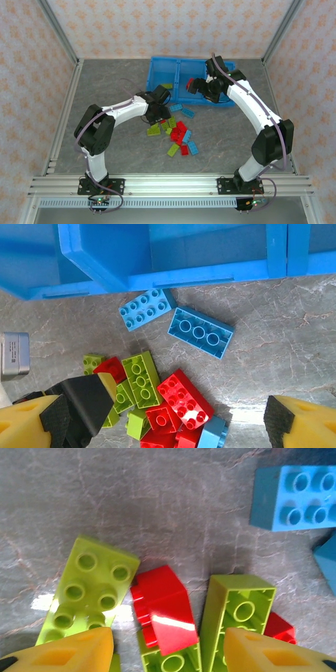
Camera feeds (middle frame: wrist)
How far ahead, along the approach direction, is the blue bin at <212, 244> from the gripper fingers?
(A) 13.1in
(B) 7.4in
B
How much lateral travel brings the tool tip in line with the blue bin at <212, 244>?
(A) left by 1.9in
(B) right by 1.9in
B
